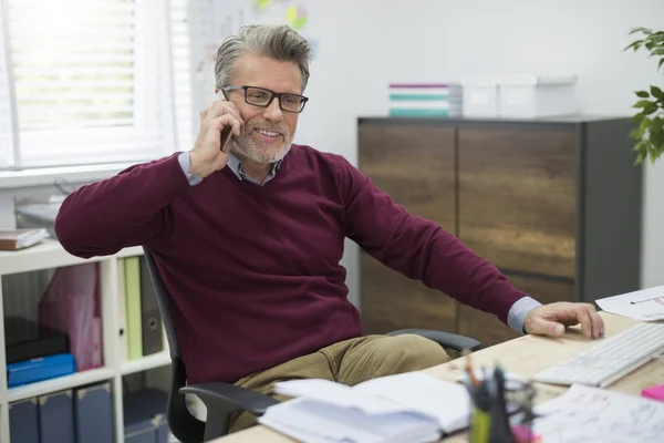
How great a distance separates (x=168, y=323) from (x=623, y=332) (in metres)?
1.00

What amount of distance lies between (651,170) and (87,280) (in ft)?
7.01

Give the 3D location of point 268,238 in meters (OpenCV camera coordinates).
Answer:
(-0.15, 0.04, 2.09)

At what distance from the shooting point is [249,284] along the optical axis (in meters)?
2.05

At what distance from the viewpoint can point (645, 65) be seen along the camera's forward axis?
3398 millimetres

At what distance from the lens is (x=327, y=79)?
13.6ft

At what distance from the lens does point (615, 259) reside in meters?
3.39

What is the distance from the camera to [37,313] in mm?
3258

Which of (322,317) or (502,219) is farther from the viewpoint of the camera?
(502,219)

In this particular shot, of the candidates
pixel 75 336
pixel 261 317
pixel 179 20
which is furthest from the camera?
pixel 179 20

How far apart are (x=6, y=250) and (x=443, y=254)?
1.47 m

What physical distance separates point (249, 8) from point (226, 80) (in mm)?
1866

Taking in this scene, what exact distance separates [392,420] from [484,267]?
3.03 ft

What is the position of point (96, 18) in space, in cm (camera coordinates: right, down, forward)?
(-93, -80, 352)

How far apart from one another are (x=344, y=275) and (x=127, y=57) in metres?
1.80

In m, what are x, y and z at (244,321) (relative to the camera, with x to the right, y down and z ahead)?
(-0.20, 0.23, 2.02)

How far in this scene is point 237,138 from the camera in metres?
2.11

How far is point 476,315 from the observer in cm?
359

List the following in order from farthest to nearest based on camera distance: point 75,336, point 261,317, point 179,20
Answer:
point 179,20 > point 75,336 > point 261,317

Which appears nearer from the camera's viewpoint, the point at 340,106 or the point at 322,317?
the point at 322,317

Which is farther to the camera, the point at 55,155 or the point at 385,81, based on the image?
the point at 385,81

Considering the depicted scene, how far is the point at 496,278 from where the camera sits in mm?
2105

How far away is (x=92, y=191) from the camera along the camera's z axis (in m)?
1.92
